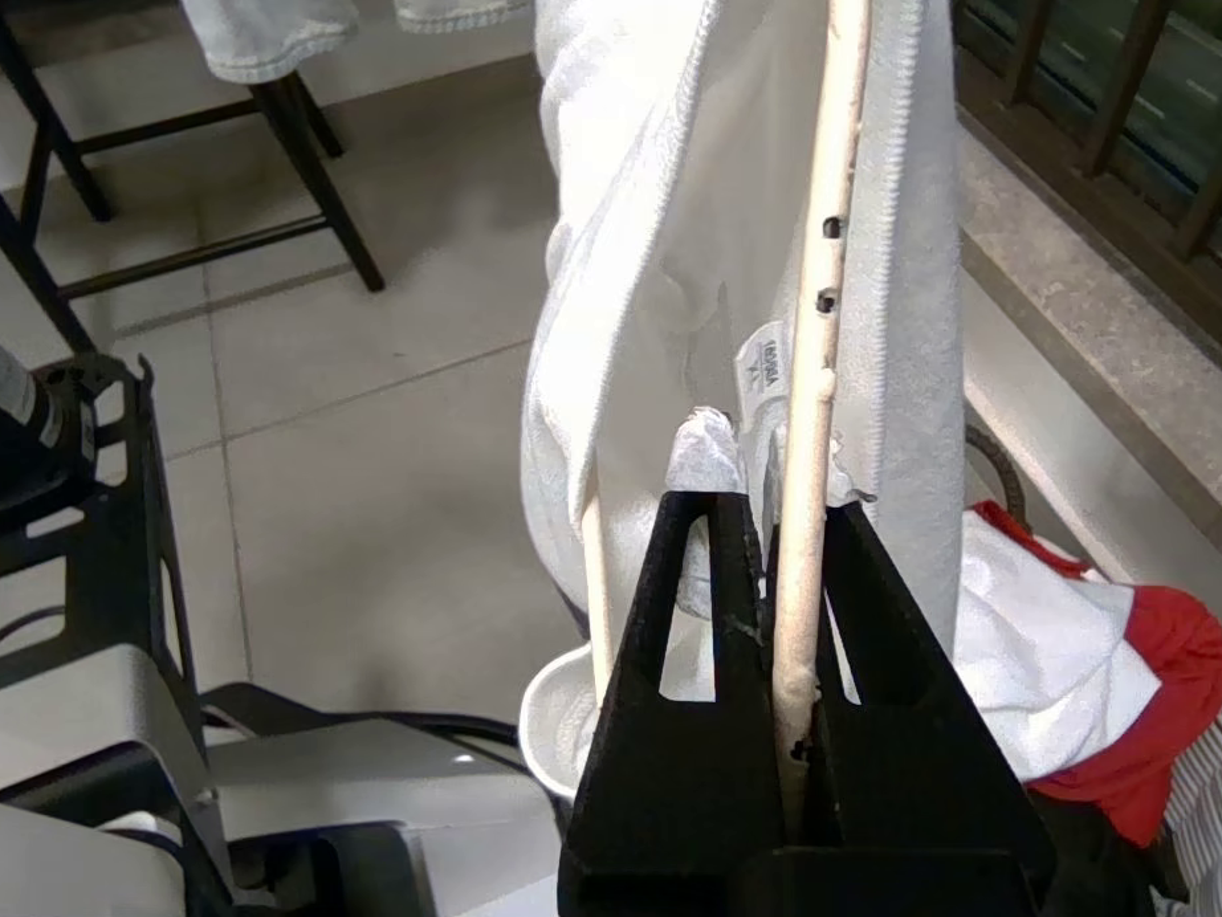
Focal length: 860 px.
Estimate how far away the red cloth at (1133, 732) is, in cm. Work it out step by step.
Actual size ≈ 13.1 cm
Opposite edges: (1096, 803), (1202, 605)
Size in pixels = √((1202 − 1096)² + (803 − 605)²) = 225 px
Depth = focal length × actual size / size in pixels = 860 × 13.1 / 225 = 50.1 cm
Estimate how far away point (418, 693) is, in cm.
94.0
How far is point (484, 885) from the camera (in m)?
0.551
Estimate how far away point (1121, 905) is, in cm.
46.8
